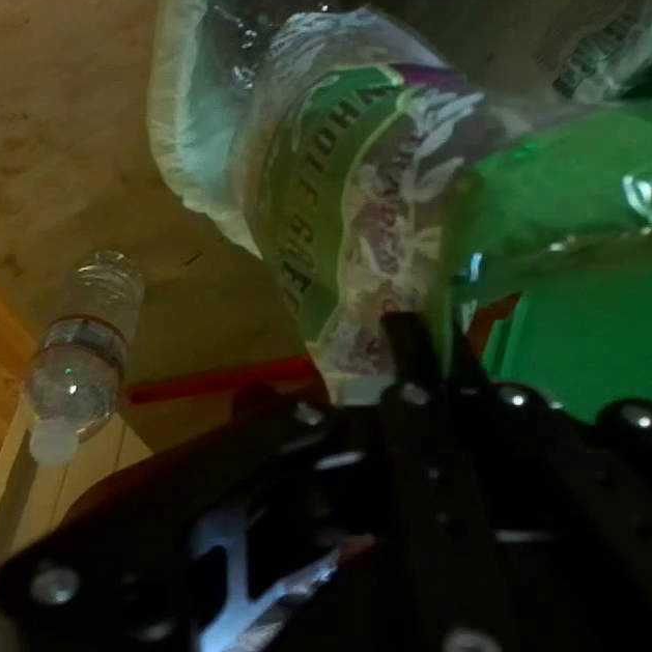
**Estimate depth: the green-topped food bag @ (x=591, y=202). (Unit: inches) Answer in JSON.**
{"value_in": 5.7}

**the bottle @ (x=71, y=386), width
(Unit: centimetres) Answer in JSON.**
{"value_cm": 5.6}

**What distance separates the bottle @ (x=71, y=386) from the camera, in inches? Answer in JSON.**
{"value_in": 19.1}

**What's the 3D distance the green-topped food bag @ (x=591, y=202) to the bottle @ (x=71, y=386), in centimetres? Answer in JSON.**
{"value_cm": 39.8}

